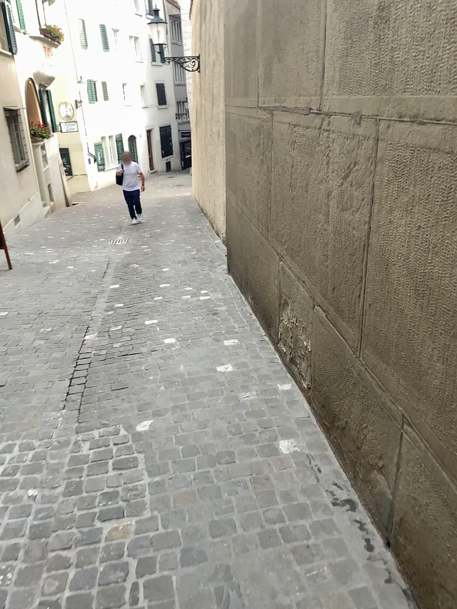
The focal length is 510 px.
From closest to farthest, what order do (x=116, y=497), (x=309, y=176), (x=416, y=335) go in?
(x=416, y=335) → (x=116, y=497) → (x=309, y=176)

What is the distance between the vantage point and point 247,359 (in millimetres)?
3523

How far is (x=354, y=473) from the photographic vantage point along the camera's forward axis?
2162mm

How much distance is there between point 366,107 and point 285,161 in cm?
120

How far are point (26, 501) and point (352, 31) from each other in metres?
2.35

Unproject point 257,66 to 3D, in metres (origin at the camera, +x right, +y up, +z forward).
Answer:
(0.21, 1.64, 3.60)

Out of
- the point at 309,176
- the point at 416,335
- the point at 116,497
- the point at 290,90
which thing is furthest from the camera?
the point at 290,90

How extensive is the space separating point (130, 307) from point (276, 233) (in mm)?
1991

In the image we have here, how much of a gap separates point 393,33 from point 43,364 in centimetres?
313

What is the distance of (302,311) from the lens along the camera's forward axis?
2848 mm

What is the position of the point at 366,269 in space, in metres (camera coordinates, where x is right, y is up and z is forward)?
(0.51, 0.11, 1.86)

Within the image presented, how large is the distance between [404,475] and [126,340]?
2773mm

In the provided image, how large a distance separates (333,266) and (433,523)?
1.12m

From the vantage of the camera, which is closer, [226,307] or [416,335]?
[416,335]

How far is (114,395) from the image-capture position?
10.4 feet

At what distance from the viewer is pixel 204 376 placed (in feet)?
10.9

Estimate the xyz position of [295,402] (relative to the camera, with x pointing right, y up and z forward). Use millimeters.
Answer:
(385, -593, 2885)

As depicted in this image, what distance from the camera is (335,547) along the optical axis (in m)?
1.87

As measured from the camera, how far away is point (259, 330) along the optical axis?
13.3ft

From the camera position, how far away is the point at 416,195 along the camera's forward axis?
1.43m

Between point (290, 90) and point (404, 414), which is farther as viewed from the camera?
point (290, 90)

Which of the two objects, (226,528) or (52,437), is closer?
(226,528)

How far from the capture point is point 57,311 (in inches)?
191
